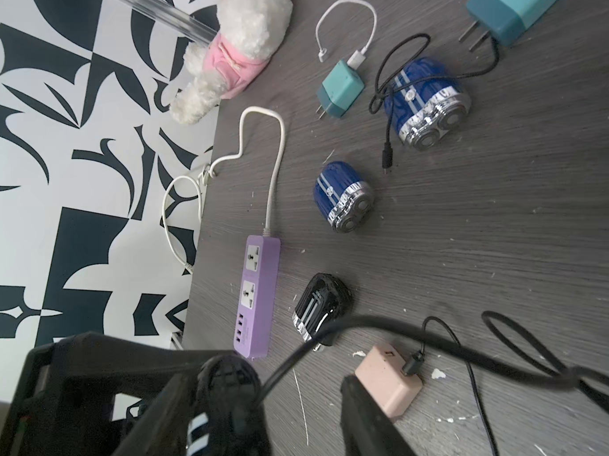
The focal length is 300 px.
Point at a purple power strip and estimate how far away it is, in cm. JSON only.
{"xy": [258, 284], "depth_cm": 41.8}
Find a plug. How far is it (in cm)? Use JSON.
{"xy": [341, 88], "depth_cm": 34.1}
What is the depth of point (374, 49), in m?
0.343
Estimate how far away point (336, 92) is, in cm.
34.5
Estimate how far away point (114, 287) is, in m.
0.702
